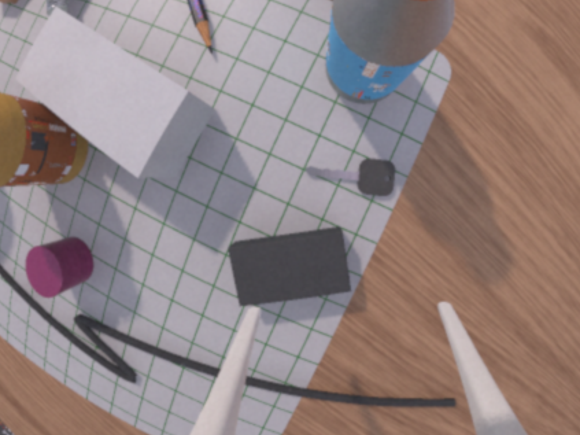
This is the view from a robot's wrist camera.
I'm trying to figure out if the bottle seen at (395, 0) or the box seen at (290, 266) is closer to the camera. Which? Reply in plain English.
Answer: The bottle is in front.
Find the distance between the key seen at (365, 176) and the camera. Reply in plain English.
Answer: Approximately 8.8 in.
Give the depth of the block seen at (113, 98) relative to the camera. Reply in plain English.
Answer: Estimated at 6.9 in.
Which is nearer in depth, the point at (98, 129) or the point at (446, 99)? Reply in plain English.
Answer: It looks like the point at (98, 129) is nearer.
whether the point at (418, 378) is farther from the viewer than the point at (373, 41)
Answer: yes
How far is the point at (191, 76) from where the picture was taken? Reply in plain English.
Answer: 8.9 in from the camera.
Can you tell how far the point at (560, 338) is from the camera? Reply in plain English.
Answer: That's 9.1 in.
